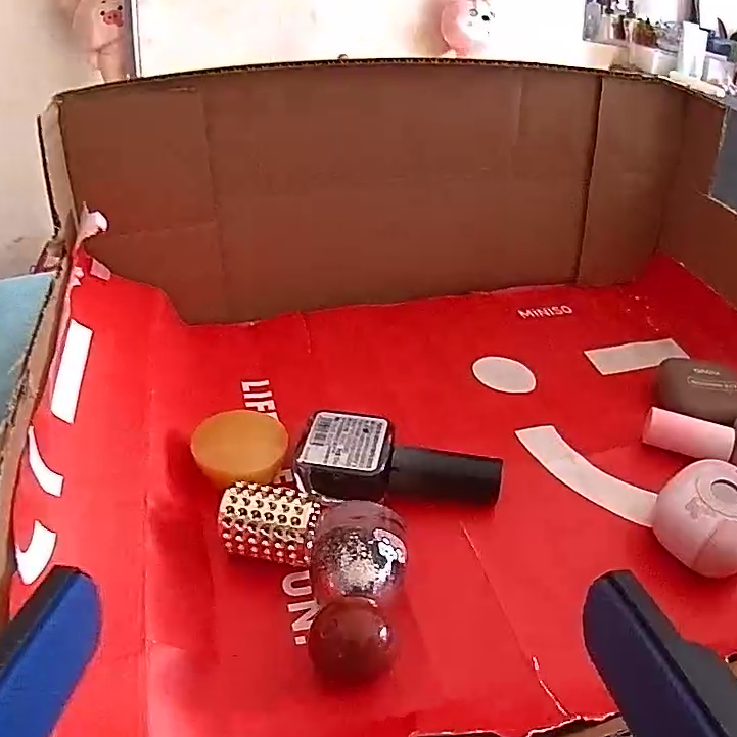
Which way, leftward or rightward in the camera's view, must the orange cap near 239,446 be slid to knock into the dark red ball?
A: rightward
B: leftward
A
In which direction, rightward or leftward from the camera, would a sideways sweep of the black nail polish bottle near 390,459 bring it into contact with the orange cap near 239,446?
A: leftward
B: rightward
A
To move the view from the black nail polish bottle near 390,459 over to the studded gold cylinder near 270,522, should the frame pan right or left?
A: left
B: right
A
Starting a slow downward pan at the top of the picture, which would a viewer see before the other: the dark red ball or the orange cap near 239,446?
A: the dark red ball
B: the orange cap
B
